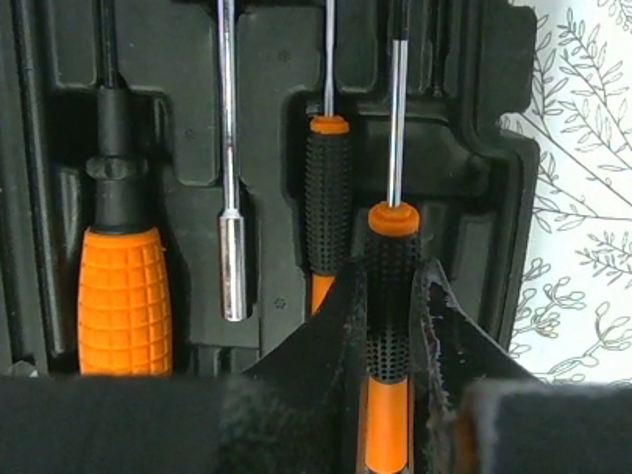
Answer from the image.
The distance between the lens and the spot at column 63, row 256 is 19.6 centimetres.
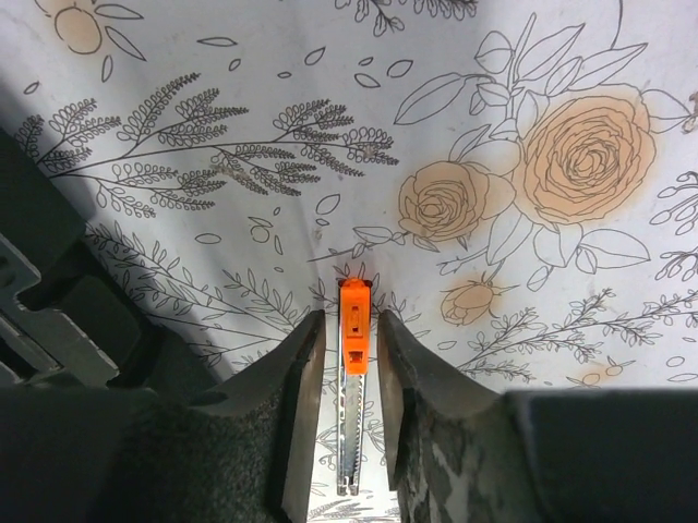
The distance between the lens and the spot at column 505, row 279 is 14.3 centimetres.
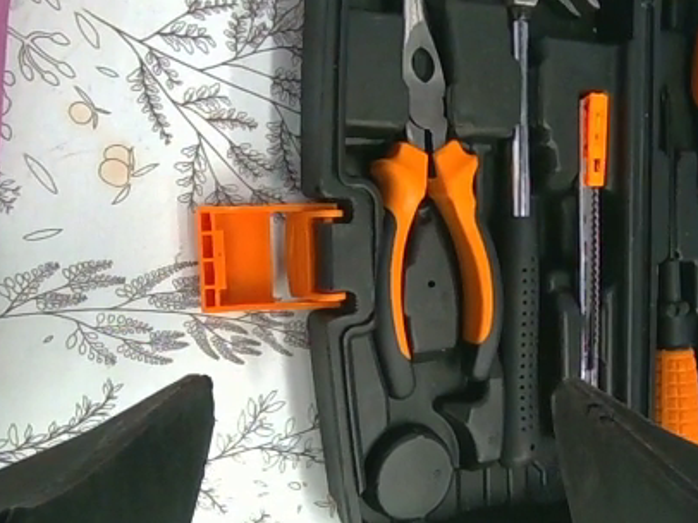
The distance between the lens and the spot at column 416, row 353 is 25.3 centimetres.
